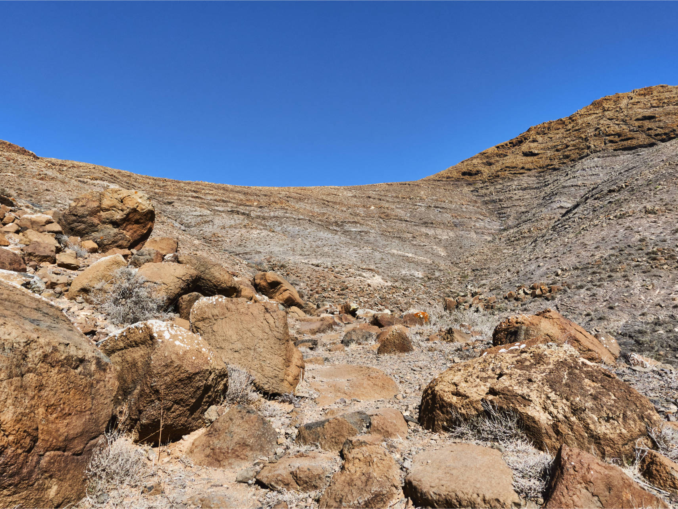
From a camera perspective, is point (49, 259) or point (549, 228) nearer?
point (49, 259)

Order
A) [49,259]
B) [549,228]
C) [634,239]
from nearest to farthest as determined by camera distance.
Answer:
[49,259], [634,239], [549,228]

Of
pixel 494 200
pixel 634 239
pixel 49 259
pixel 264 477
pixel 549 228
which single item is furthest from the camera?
pixel 494 200

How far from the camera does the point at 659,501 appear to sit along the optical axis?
2.11m

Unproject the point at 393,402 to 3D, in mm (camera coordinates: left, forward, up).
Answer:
(-593, 4390, -1627)

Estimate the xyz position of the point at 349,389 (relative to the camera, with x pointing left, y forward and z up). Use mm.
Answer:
(-130, 4880, -1656)

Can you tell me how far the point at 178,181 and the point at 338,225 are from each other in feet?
40.9

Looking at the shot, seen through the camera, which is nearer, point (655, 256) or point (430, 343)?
point (430, 343)

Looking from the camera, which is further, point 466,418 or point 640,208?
point 640,208

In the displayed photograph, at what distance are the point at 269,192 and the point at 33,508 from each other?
2748 centimetres

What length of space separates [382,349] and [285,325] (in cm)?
244

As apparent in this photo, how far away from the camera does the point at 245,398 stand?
396cm

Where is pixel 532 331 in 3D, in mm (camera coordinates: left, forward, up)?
(-2405, 5034, -960)

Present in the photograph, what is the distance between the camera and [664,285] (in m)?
9.08

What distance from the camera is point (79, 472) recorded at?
7.39 ft

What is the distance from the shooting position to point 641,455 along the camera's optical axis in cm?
259

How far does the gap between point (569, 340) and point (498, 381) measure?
1.99 meters

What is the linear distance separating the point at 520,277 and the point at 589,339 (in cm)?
874

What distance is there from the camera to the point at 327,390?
4.89 metres

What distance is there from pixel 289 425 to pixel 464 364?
1736 millimetres

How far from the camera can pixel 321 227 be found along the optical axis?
73.7 ft

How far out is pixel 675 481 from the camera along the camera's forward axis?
2241 millimetres

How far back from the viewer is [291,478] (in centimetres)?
265
